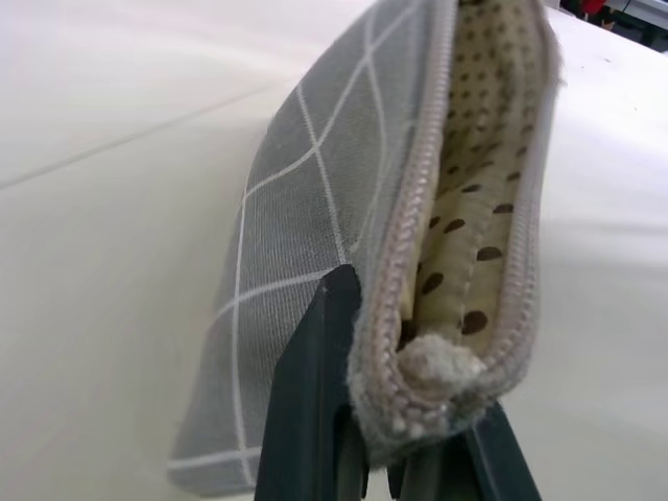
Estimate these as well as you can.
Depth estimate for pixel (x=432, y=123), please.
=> 7 cm
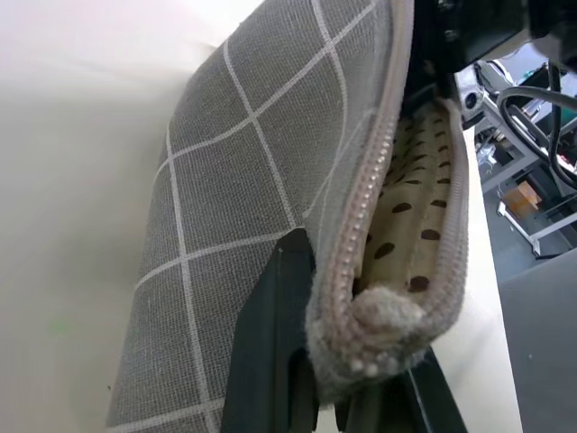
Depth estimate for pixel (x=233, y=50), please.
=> 13 cm
